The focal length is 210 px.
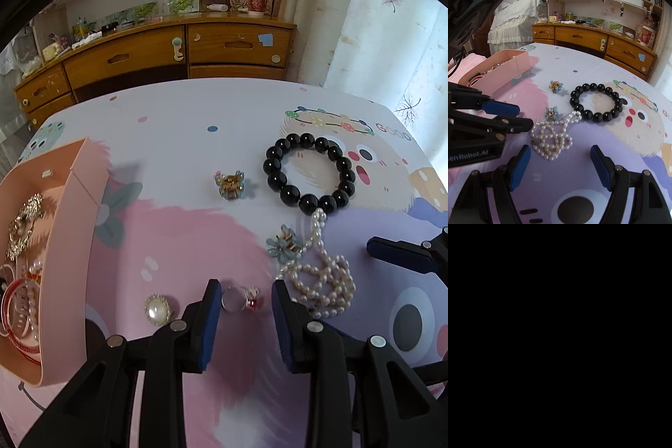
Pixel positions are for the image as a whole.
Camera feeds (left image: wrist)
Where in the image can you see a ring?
(239, 299)

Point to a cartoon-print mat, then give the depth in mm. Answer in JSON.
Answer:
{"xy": [182, 241], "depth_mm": 145}

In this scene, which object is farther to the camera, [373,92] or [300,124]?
[373,92]

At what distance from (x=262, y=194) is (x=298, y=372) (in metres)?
0.129

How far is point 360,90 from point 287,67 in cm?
37.7

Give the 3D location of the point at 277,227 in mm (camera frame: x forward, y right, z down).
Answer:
(149, 38, 2)

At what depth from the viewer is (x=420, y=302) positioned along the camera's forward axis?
11.4 cm

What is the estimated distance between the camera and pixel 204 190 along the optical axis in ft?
0.543

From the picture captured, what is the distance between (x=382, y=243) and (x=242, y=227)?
0.105 meters

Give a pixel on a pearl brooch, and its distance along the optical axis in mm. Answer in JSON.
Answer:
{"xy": [157, 309], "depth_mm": 121}

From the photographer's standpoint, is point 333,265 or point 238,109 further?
point 238,109

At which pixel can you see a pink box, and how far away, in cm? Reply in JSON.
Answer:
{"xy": [69, 262], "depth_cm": 11.1}

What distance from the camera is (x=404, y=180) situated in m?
0.180

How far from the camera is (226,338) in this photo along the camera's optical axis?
0.375ft

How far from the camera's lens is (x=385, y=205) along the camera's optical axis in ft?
0.529

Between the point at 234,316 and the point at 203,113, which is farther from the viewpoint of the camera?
the point at 203,113

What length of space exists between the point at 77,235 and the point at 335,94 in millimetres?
387

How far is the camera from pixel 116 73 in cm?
55.4

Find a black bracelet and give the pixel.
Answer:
(310,172)

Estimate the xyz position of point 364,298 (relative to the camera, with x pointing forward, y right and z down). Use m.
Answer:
(0.122, 0.101, 0.054)

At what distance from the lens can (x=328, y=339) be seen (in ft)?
0.206

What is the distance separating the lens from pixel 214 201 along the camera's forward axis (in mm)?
160
